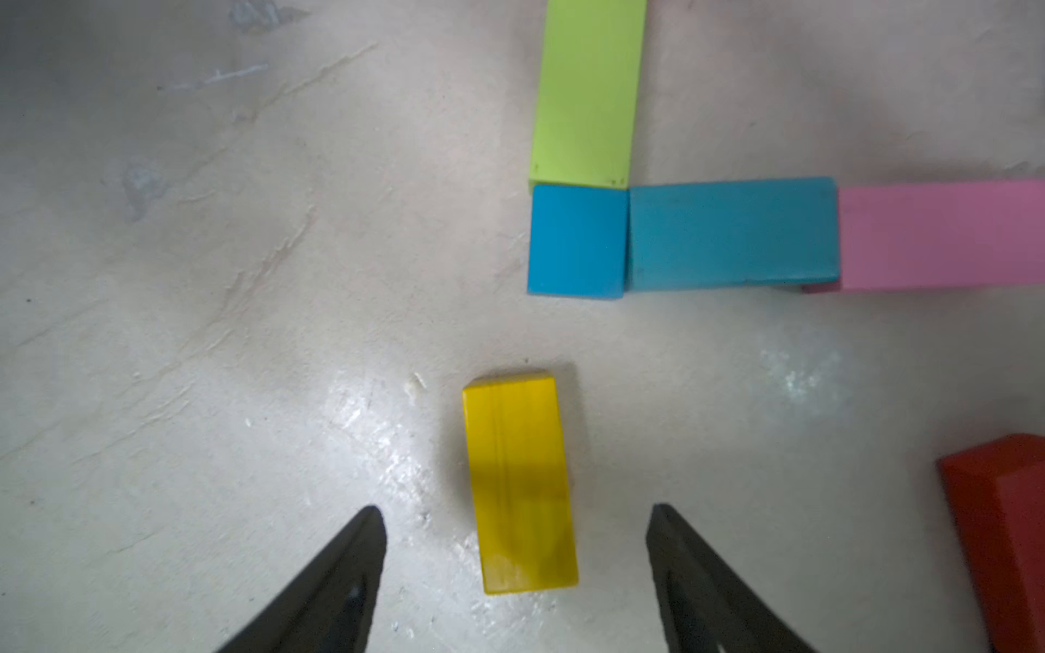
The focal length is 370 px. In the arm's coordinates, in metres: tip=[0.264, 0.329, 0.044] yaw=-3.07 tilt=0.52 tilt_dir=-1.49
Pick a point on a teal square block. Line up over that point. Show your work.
Teal square block: pixel (576, 240)
Going straight down, the gripper lands at: (519, 504)
Offset right in the picture ≈ 0.017 m
Offset up in the picture ≈ 0.075 m
Picture right, in the arm's axes = (cos(yaw), sin(yaw)) = (cos(-3.07), sin(-3.07)) = (-0.997, -0.072)
Picture up, in the arm's axes = (-sin(yaw), cos(yaw)) = (0.072, -0.997)
Move = offset right · picture right + offset up · picture up = 0.017 · (-0.997, -0.072) + 0.075 · (0.072, -0.997) = (-0.012, -0.076) m
Goal = tip + move = (0.264, 0.329) + (-0.012, -0.076) = (0.252, 0.253) m
Distance to move = √((-0.012)² + (-0.076)²) = 0.077 m
Lined up before moving (within 0.02 m)? 0.077 ≥ 0.02, so no
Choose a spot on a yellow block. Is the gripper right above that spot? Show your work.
Yellow block: pixel (517, 480)
Going straight down, the gripper lands at: (519, 504)
Offset right in the picture ≈ -0.001 m
Offset up in the picture ≈ 0.006 m
Picture right, in the arm's axes = (cos(yaw), sin(yaw)) = (cos(-3.07), sin(-3.07)) = (-0.997, -0.072)
Picture up, in the arm's axes = (-sin(yaw), cos(yaw)) = (0.072, -0.997)
Move = offset right · picture right + offset up · picture up = -0.001 · (-0.997, -0.072) + 0.006 · (0.072, -0.997) = (0.001, -0.006) m
Goal = tip + move = (0.264, 0.329) + (0.001, -0.006) = (0.265, 0.323) m
Distance to move = √(0.001² + (-0.006)²) = 0.006 m
Lined up (within 0.02 m)? 0.006 < 0.02, so yes
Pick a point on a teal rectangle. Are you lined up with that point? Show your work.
Teal rectangle: pixel (731, 235)
Going straight down, the gripper lands at: (519, 504)
Offset right in the picture ≈ 0.064 m
Offset up in the picture ≈ 0.076 m
Picture right, in the arm's axes = (cos(yaw), sin(yaw)) = (cos(-3.07), sin(-3.07)) = (-0.997, -0.072)
Picture up, in the arm's axes = (-sin(yaw), cos(yaw)) = (0.072, -0.997)
Move = offset right · picture right + offset up · picture up = 0.064 · (-0.997, -0.072) + 0.076 · (0.072, -0.997) = (-0.058, -0.080) m
Goal = tip + move = (0.264, 0.329) + (-0.058, -0.080) = (0.206, 0.249) m
Distance to move = √((-0.058)² + (-0.080)²) = 0.099 m
Lined up (within 0.02 m)? 0.099 ≥ 0.02, so no
